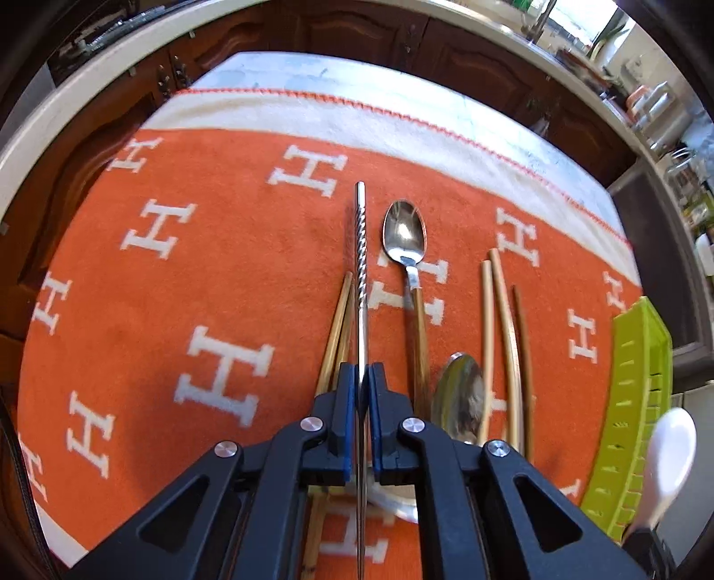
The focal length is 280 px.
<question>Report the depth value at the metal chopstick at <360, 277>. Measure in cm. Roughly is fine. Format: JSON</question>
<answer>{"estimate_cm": 14}</answer>
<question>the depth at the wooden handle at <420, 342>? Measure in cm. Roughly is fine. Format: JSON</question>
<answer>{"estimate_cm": 15}</answer>
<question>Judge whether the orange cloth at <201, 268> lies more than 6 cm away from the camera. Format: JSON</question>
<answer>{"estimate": true}</answer>
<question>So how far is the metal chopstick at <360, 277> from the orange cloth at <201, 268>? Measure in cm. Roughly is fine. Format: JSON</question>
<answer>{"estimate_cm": 9}</answer>
